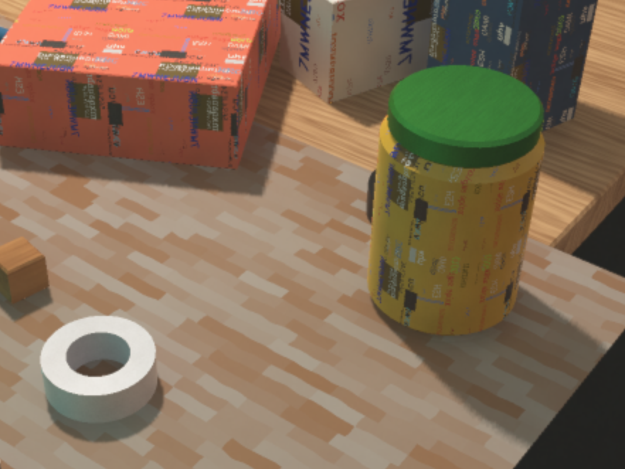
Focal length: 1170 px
> How far back is the spot at pixel <591, 390> relative to the spot at pixel <221, 167>, as seen by the camera in metres? Use a full sentence.
The depth gap between the spot at pixel <221, 167> and the farther spot at pixel <591, 390> is 0.535 m.
> How far away does the box at <142, 47> sit from the point where this was shot in metres? Use a full sentence.
Measured from the camera, the box at <142, 47> is 0.728 m away.
> What's the as-the-crow-flies distance from the box at <142, 47> to the spot at pixel <221, 167> in metres? Use a full sentence.
Going straight from the box at <142, 47> to the spot at pixel <221, 167> covers 0.090 m.
> Depth to the spot at pixel <406, 17>, please. [metres] Use a full sentence.
The spot at pixel <406, 17> lies at roughly 0.794 m from the camera.
> Along the viewing direction, how far away is the spot at pixel <268, 421> in metres? Use a full sentence.
The depth at the spot at pixel <268, 421> is 0.565 m.
> Camera distance of the spot at pixel <605, 33> in metres? Use a full sentence.
From where the picture was taken, the spot at pixel <605, 33> is about 0.887 m away.
> the depth at the spot at pixel <145, 6> in metres? Use a full sentence.
The depth of the spot at pixel <145, 6> is 0.771 m.
> depth from camera for the spot at pixel <302, 19>
[metres] Use a full sentence.
Judging by eye, the spot at pixel <302, 19> is 0.788 m from the camera.
